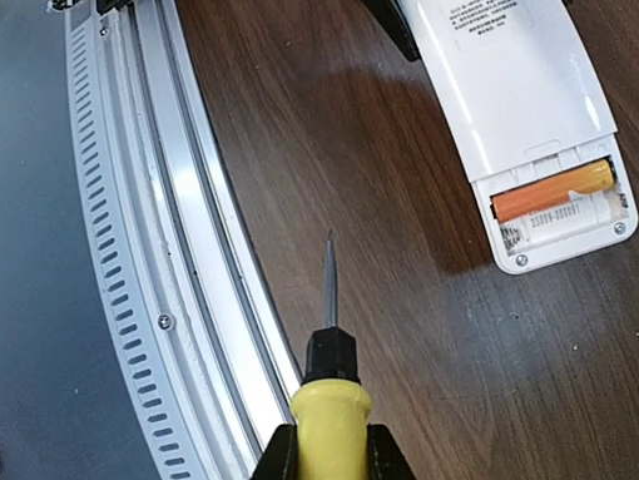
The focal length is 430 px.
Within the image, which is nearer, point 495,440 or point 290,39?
point 495,440

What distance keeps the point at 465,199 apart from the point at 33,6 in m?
0.537

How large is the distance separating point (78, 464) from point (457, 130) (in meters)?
0.360

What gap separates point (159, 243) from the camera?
281 millimetres

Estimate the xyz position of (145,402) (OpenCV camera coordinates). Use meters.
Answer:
(-0.122, 0.116, 0.269)

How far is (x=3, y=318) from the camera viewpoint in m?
0.319

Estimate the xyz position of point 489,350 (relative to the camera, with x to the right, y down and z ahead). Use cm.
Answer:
(9.5, 6.3, 22.1)

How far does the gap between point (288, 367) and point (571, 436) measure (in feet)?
0.579

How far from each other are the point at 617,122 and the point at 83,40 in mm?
458

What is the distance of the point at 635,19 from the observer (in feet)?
0.710

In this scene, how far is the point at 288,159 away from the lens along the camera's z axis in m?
0.268

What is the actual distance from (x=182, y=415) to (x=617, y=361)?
10.85 inches

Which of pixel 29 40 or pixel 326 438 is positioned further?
pixel 29 40

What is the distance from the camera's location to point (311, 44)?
27.7 cm

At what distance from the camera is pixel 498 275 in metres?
0.226

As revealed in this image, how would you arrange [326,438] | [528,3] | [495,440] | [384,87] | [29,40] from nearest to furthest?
[326,438], [528,3], [495,440], [384,87], [29,40]

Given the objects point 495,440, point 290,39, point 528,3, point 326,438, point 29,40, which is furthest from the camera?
point 29,40

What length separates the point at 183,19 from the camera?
313mm

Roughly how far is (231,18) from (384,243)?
214 millimetres

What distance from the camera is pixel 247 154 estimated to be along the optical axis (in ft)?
0.908

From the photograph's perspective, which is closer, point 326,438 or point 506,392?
point 326,438

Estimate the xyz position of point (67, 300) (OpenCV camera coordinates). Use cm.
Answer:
(-20.3, 5.1, 29.9)

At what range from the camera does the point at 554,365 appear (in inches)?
8.25
